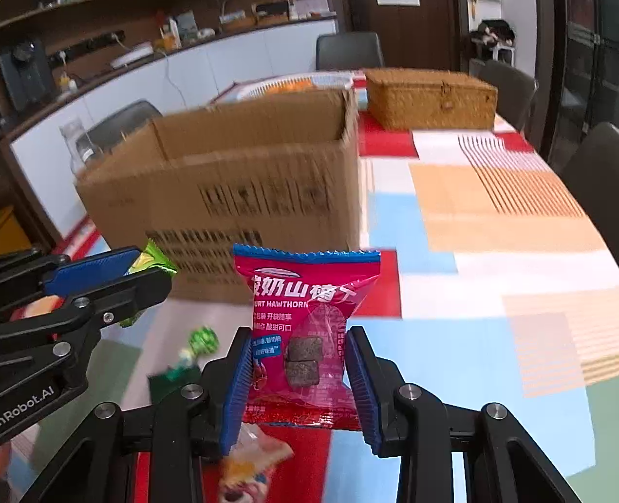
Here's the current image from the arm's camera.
Input: Guess how far the wicker basket at (432, 101) is from the lens. Answer in a sentence.
Output: The wicker basket at (432, 101) sits about 18.8in away.
Input: What's the camera depth reading for the spot at (254, 437)? Tell me briefly.
Output: Roughly 6.6in from the viewpoint.
Input: I'd like the distance from the camera to the red hawthorn snack bag at (302, 327). Tell me briefly.
Output: Estimated at 3.9in.
Input: Which one's nearer, the green packet at (154, 256) or the cardboard box at (237, 181)? Answer in a sentence.
Output: I'd say the green packet.
Input: I need to know: is the spot at (177, 183) nearer the camera than the spot at (321, 82) is?
Output: yep
Input: Figure out whether the pink bear-print packet at (242, 498) or the spot at (199, 76) is nearer the camera. Tell me briefly.
Output: Looks like the pink bear-print packet at (242, 498).
Input: Does the spot at (345, 46) appear closer to the camera than the spot at (351, 193) in this picture?
Output: nope
Input: what is distance of the spot at (523, 344) to the camera
Tell me briefly.
Output: Estimated at 8.0in.
